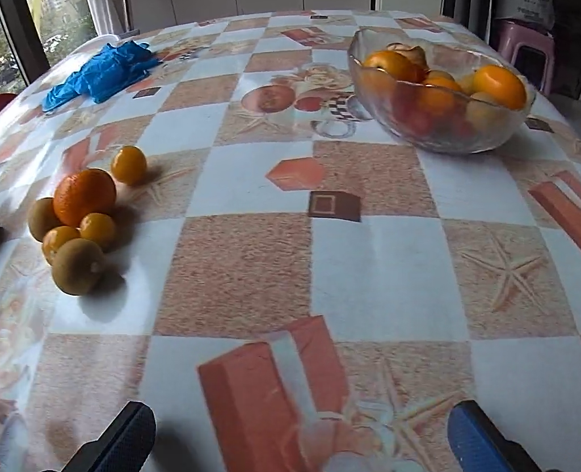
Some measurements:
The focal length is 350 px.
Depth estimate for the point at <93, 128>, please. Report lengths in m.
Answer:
The point at <93, 128> sits about 0.271 metres away.
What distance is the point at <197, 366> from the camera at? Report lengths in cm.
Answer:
I'd say 12.0 centimetres.
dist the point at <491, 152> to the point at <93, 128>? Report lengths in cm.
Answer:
Somewhere around 31.9 centimetres.
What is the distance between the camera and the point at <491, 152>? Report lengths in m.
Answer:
Somewhere near 0.205 metres.
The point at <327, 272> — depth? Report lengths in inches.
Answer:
Maybe 5.7 inches.
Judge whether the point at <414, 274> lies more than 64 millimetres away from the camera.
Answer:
yes
